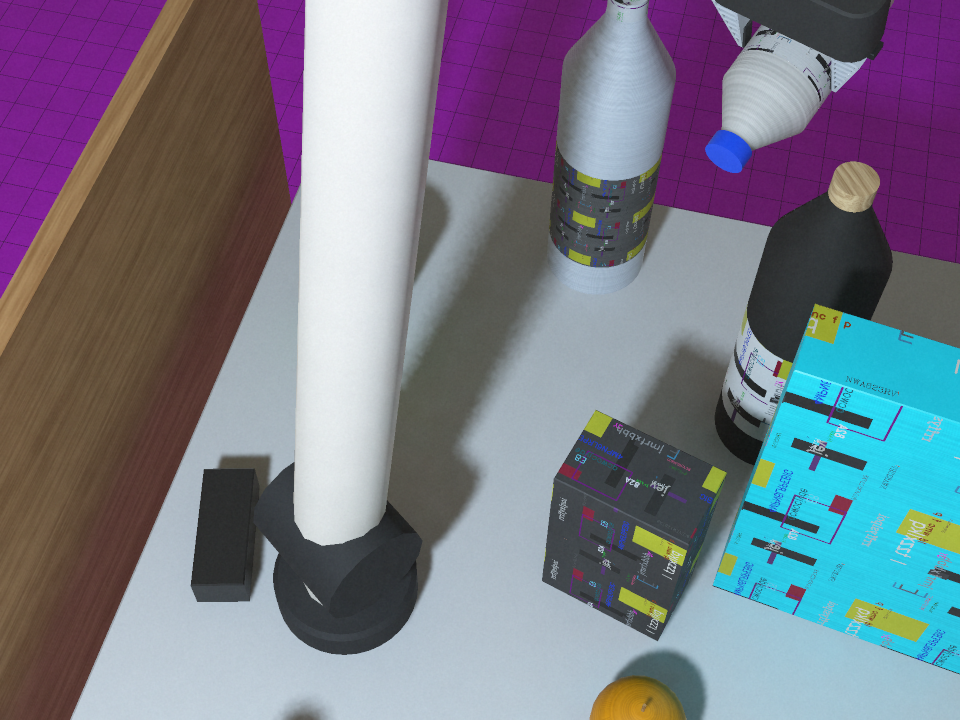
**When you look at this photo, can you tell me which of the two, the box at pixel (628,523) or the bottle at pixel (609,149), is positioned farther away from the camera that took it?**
bottle

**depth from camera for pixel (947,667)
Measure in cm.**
100.5

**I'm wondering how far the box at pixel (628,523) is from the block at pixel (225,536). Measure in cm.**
32.5

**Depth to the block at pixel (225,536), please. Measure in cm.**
102.9

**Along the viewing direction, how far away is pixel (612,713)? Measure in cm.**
92.8

